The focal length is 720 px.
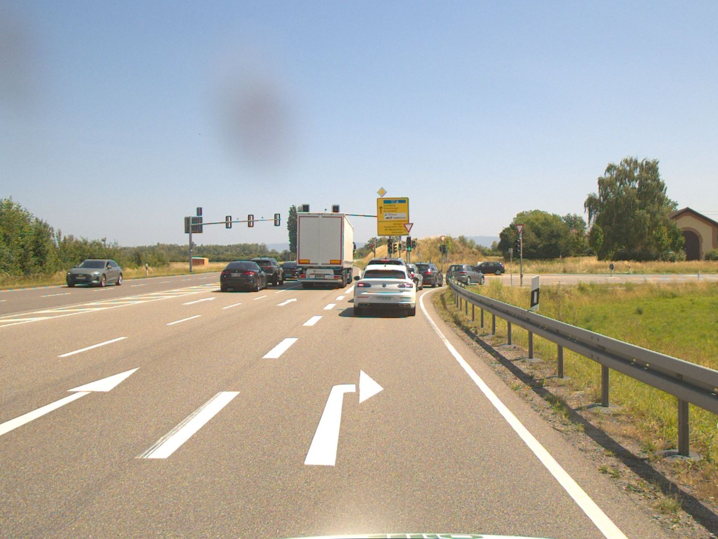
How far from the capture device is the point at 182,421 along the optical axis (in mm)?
6990

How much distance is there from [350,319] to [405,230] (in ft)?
135

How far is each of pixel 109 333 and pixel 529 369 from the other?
915cm

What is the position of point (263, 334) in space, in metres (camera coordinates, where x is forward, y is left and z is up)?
(15.36, 2.02, -1.30)

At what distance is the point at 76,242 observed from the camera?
58.4 metres

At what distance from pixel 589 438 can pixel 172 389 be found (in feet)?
16.1

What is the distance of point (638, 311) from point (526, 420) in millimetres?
39168

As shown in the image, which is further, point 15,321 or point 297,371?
point 15,321

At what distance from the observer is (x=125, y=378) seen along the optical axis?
966 centimetres

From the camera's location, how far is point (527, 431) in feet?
22.0

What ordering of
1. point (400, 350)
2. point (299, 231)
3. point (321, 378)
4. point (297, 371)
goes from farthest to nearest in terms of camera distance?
point (299, 231)
point (400, 350)
point (297, 371)
point (321, 378)

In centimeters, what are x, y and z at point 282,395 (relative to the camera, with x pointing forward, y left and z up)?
(837, 87, -138)

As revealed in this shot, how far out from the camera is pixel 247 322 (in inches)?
729

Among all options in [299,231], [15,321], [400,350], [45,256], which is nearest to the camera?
[400,350]

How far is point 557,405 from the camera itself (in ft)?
25.6

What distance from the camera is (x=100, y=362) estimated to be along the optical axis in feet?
36.6

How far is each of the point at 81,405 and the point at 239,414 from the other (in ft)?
6.08

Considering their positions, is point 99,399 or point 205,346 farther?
point 205,346

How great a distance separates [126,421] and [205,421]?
80 centimetres

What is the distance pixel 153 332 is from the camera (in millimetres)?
15798

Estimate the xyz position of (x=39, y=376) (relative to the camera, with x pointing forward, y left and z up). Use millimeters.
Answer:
(9814, 4244, -1351)

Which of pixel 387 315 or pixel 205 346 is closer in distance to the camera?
pixel 205 346

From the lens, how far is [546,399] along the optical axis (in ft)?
27.4
